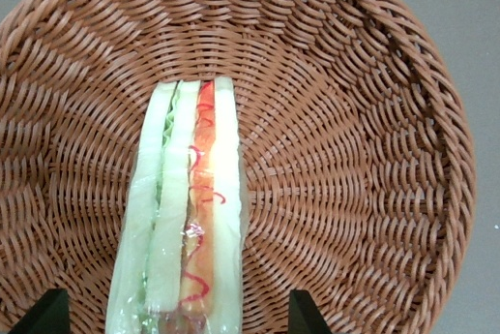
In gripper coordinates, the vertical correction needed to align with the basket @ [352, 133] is 6.5 cm up.
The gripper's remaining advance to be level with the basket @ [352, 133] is 9.4 cm.
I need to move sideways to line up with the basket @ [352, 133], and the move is 10.7 cm to the right.
